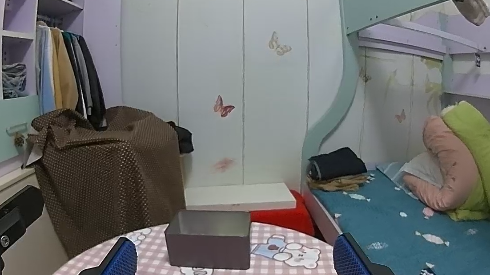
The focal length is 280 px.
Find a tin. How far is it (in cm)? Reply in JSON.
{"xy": [209, 237], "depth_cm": 43.9}
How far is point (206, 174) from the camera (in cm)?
177.4
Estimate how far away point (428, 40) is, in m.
1.46
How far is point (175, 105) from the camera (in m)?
1.65
